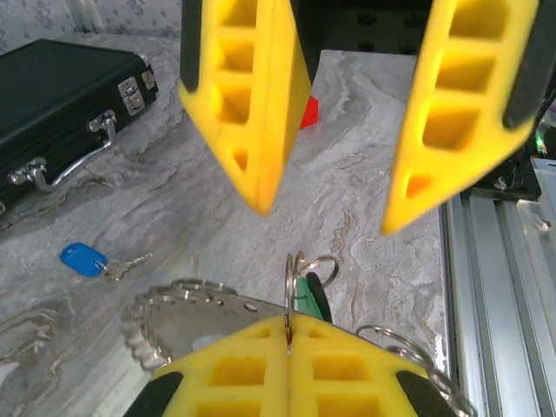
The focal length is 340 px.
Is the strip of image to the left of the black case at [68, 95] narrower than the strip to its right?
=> Yes
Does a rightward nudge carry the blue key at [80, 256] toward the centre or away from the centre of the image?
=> Toward the centre
